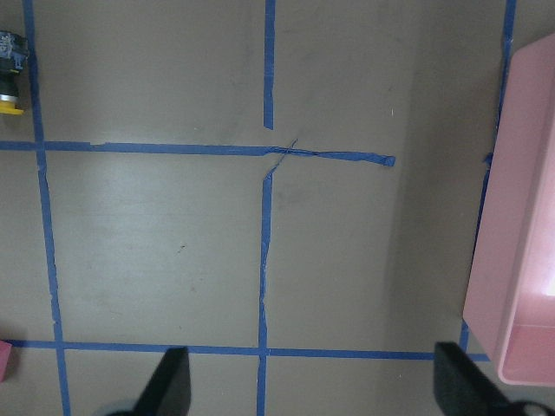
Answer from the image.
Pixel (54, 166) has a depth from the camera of 432 millimetres.
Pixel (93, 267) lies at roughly 456 millimetres from the camera.
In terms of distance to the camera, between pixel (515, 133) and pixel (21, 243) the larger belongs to pixel (21, 243).
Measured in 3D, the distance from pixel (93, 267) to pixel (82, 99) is 185 millimetres.
